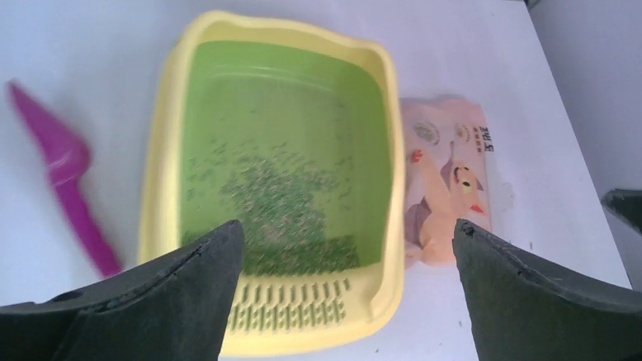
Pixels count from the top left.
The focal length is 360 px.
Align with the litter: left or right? left
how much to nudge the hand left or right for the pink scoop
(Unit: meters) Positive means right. -0.292
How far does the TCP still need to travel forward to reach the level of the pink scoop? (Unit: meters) 0.151
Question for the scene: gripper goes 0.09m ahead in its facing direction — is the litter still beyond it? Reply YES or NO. YES.
